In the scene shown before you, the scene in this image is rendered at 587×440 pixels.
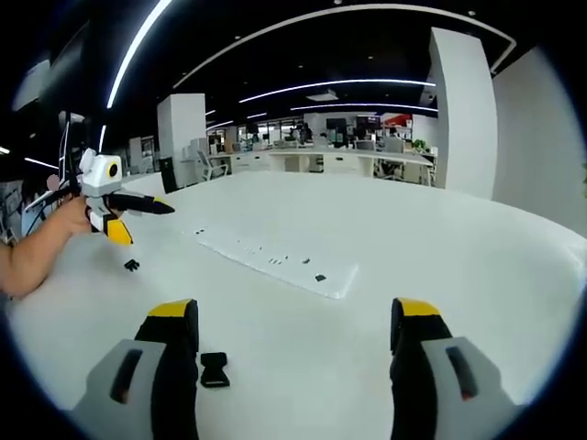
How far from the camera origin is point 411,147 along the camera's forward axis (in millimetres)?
3688

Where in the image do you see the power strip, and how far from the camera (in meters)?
(275, 261), 0.229 meters

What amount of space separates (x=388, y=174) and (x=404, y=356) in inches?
169.21

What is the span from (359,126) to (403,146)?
128.4cm

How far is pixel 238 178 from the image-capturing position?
0.786 metres

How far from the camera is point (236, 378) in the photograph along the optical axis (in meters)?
0.096

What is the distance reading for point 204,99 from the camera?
3.941 m

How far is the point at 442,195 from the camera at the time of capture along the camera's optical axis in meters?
0.452

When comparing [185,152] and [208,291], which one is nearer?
[208,291]

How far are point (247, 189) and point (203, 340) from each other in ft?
1.668

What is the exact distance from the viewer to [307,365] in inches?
4.21

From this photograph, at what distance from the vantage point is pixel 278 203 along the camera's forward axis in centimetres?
43.8

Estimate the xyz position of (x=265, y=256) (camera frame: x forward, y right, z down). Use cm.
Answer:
(24.1, -3.4, 4.6)

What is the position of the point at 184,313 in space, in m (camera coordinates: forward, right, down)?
(0.080, -0.055, 0.048)

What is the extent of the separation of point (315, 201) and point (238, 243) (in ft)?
0.724

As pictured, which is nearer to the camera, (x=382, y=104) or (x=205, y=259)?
(x=205, y=259)

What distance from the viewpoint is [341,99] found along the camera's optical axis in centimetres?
445.3

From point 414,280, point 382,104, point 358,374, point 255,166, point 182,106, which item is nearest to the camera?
point 358,374
